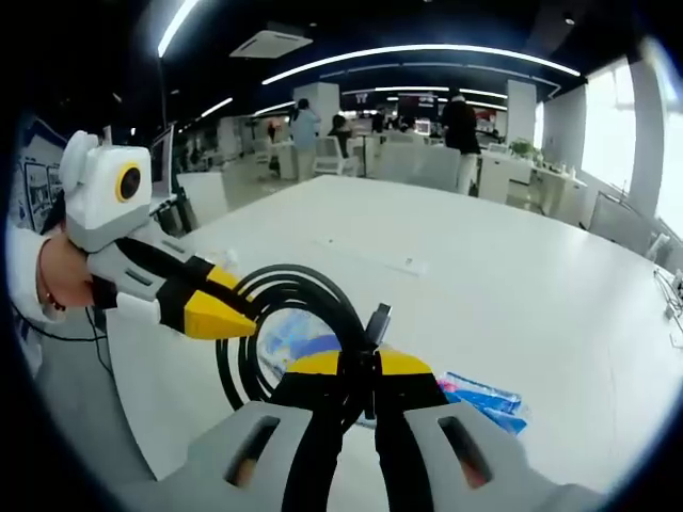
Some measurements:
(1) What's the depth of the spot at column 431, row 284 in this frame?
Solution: ~15.9 inches.
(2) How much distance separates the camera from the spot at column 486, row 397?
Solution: ~7.7 inches.
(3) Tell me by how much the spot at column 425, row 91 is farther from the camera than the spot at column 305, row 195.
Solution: ~128.5 inches.
